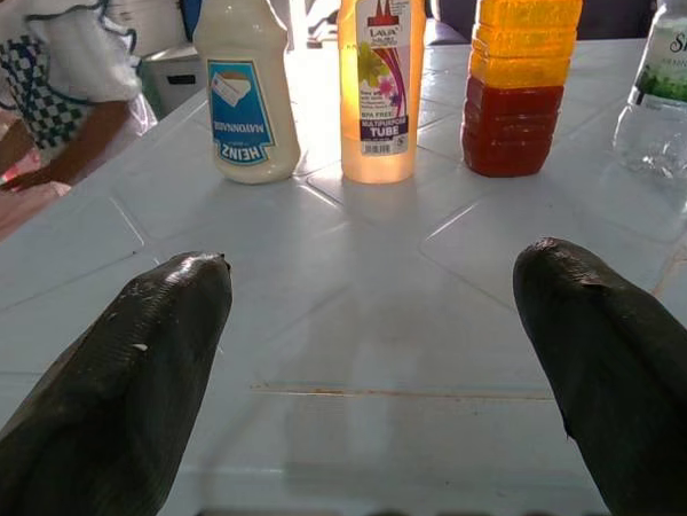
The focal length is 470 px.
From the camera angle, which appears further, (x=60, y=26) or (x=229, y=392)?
(x=60, y=26)

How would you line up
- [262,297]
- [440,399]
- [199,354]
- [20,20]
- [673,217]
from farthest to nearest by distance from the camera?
[20,20] → [673,217] → [262,297] → [440,399] → [199,354]

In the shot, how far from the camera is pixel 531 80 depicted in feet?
0.985

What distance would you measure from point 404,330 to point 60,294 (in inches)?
6.76

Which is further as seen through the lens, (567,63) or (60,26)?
(60,26)

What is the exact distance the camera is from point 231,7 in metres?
0.271

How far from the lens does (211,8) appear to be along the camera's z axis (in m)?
0.271

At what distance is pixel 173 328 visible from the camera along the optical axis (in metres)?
0.071

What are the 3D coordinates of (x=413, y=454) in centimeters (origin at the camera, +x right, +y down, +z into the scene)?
(2.3, 6.5, 15.5)

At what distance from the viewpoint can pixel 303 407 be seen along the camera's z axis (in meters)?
0.172

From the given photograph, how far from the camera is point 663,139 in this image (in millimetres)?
311

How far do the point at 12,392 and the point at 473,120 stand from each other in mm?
307

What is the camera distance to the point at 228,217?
1.000 ft

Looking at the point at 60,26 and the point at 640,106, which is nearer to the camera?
the point at 640,106

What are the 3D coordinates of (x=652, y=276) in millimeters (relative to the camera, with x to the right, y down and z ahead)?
(153, 9, 229)

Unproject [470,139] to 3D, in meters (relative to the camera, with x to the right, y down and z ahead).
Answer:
(0.093, -0.087, 0.339)

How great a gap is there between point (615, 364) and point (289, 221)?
244 mm

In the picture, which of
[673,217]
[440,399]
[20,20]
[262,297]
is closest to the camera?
[440,399]

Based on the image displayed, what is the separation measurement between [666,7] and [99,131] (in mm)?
904

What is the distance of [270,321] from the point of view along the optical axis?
0.212m

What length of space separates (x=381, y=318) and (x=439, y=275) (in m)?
0.044

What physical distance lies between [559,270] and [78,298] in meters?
0.226

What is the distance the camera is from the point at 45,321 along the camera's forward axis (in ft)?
0.713
